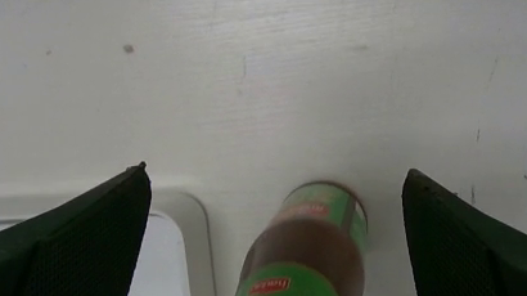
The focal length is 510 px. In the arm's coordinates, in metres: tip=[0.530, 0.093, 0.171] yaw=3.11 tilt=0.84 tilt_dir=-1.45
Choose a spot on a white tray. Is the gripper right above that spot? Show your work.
White tray: at (194, 222)
Where the gripper would land: (328, 136)
Offset right in the picture ≈ -0.077 m
Offset up in the picture ≈ -0.051 m
Picture right, in the arm's axes = (cos(yaw), sin(yaw)) = (cos(3.11), sin(3.11)) = (-1.000, 0.032)
Picture up, in the arm's axes = (-sin(yaw), cos(yaw)) = (-0.032, -1.000)
Move = offset right * picture right + offset up * picture up = -0.077 * (-1.000, 0.032) + (-0.051) * (-0.032, -1.000) = (0.079, 0.049) m
New position = tip + move = (0.530, 0.093) + (0.079, 0.049) = (0.609, 0.142) m
Length of the move = sqrt(0.079^2 + 0.049^2) = 0.093 m
Lined up (within 0.02 m)? 0.093 >= 0.02, so no
